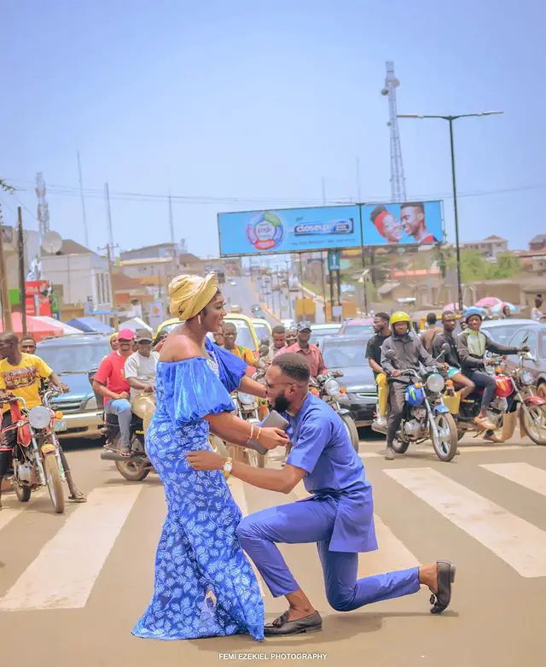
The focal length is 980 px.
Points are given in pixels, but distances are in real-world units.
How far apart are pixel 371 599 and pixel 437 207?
63.2 m

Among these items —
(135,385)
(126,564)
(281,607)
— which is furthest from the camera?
(135,385)

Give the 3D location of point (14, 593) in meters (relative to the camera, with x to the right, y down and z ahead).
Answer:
(-1.78, 1.78, 6.75)

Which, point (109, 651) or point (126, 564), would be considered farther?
point (126, 564)

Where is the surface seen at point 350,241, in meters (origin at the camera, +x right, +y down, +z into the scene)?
(5.19, -6.19, 66.12)

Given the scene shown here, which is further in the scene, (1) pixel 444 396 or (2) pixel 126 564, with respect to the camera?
(1) pixel 444 396

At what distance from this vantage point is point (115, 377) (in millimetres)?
12570

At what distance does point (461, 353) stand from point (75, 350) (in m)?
7.42

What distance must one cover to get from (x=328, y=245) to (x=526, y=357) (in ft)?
174

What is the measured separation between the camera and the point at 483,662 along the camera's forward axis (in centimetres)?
487

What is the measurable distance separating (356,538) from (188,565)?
2.99 feet

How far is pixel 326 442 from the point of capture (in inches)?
206

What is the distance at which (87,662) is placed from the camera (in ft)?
16.8

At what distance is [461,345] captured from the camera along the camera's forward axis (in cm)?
1400

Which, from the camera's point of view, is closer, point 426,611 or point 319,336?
point 426,611

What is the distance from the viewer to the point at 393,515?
9.03 m

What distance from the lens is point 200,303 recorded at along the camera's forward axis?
17.1 feet

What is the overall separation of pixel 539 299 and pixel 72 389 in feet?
58.5

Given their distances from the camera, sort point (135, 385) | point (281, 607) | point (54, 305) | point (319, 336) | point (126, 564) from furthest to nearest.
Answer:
point (54, 305) > point (319, 336) > point (135, 385) > point (126, 564) > point (281, 607)

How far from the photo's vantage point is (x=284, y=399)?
532cm

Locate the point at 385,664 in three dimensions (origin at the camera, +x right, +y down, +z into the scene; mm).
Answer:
(558, 1643, 4895)

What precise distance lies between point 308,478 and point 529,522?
3705 millimetres

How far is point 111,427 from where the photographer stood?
12.0 metres
